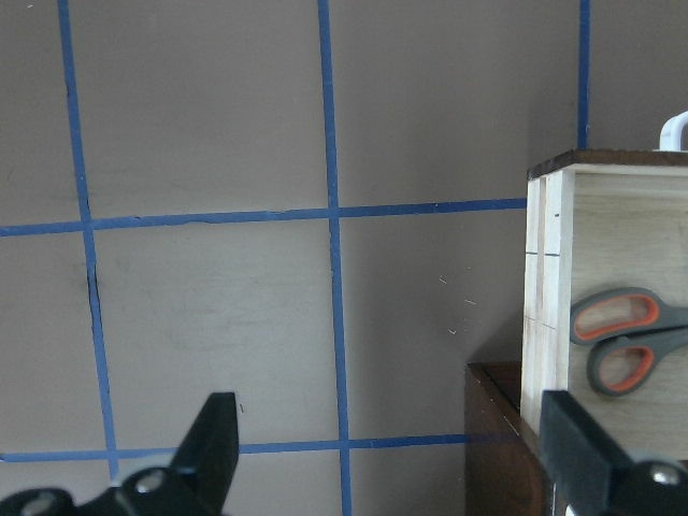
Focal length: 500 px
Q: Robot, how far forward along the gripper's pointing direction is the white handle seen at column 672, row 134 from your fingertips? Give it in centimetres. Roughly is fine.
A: Something like 27 centimetres.
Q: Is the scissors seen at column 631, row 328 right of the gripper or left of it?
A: Right, I think.
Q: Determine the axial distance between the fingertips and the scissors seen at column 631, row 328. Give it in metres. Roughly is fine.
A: Around 0.21 metres to go.
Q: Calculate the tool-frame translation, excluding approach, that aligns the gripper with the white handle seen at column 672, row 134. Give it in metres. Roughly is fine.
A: It's 0.26 metres to the right and 0.13 metres up.
